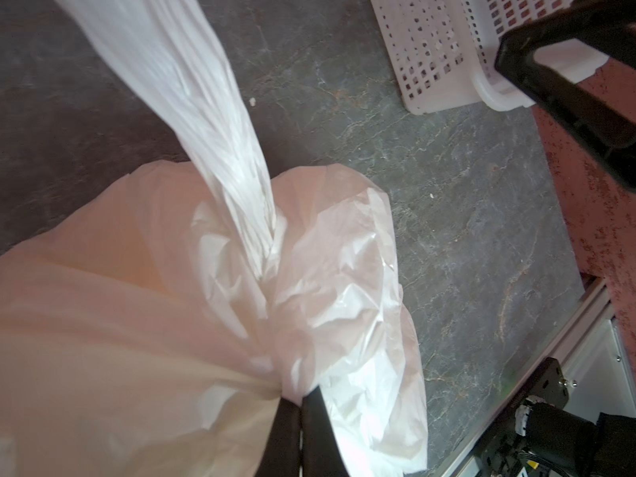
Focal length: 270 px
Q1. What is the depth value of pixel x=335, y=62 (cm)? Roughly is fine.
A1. 29 cm

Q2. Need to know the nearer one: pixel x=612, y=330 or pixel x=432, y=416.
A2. Pixel x=432, y=416

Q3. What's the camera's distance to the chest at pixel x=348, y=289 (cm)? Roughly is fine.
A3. Not in this picture

